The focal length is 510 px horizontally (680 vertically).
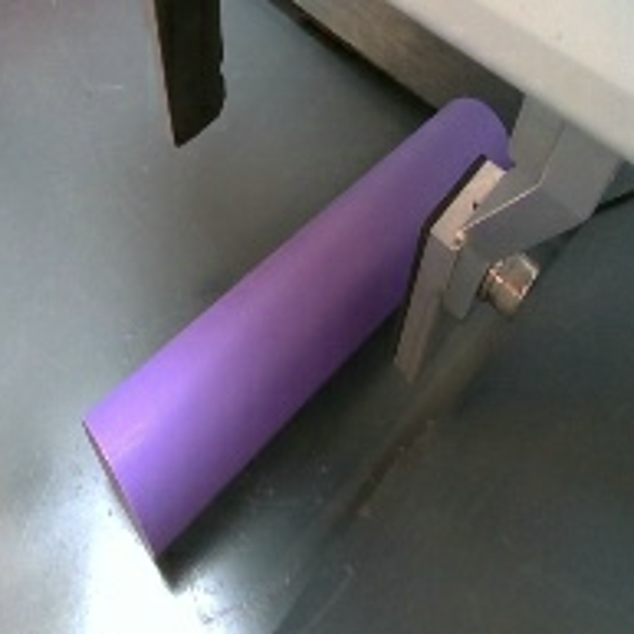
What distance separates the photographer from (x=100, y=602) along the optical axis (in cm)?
12.7

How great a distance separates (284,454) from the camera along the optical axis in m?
0.150

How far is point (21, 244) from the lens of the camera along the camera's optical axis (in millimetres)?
176

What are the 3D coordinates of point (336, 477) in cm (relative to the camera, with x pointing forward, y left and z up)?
(14.8, -0.5, -3.5)

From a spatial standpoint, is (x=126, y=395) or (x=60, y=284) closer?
(x=126, y=395)

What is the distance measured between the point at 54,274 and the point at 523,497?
153mm

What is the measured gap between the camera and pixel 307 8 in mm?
243

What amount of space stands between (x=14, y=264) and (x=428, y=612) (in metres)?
0.157

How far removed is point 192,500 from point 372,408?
62 mm

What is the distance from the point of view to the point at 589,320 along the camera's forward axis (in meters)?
0.148

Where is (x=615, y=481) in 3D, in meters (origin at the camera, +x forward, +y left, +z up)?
(0.106, -0.059, -0.024)

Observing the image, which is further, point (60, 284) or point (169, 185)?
point (169, 185)

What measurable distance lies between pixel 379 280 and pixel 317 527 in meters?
0.054

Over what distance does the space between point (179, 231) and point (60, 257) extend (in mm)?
42

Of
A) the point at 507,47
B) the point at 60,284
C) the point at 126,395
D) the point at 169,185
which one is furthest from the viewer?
the point at 169,185

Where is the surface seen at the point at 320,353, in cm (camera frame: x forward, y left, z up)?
(13.6, -0.1, -0.7)

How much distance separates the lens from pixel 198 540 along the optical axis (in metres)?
0.136

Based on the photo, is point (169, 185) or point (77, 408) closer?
point (77, 408)

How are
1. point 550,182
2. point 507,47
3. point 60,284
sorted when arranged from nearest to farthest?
1. point 507,47
2. point 550,182
3. point 60,284

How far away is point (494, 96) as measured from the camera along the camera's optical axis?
20.4cm

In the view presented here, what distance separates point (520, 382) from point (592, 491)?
0.122 feet

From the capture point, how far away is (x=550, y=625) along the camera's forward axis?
9.1cm

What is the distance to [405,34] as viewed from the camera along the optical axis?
0.221 meters
